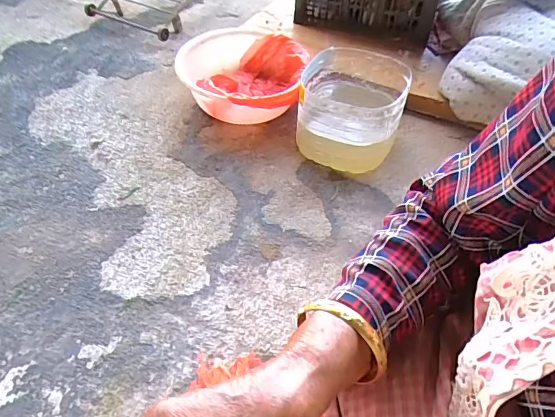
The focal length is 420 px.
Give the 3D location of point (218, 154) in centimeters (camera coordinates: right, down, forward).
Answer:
(-15.4, -14.1, 110.9)

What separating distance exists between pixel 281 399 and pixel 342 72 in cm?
106.2

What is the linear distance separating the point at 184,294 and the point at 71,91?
2.549 feet

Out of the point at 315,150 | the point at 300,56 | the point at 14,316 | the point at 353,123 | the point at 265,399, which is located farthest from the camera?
the point at 300,56

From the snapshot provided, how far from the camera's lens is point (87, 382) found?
2.340 ft

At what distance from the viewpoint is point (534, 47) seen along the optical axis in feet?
3.29

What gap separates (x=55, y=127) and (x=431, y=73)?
3.525 feet

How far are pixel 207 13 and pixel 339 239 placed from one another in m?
1.06

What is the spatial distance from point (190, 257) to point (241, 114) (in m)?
0.43

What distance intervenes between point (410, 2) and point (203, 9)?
2.354 ft

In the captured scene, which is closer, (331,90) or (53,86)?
(331,90)

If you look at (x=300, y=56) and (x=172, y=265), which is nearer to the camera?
(x=172, y=265)

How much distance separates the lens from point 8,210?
942mm

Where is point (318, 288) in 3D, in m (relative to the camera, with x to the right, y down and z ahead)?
(0.083, 0.162, 0.854)

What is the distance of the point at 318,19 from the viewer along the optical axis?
146.6 centimetres

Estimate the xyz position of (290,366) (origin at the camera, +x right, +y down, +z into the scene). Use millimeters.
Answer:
(7, 86, 229)

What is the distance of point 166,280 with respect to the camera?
846 millimetres

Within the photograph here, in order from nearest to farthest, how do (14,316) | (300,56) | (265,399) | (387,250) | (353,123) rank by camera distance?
(265,399), (387,250), (14,316), (353,123), (300,56)

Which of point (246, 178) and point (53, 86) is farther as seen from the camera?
point (53, 86)

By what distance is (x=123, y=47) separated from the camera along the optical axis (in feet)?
4.64

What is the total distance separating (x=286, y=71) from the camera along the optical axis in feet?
3.97

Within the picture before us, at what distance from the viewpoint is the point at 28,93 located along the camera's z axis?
4.029 ft

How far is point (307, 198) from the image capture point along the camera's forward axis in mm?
1008
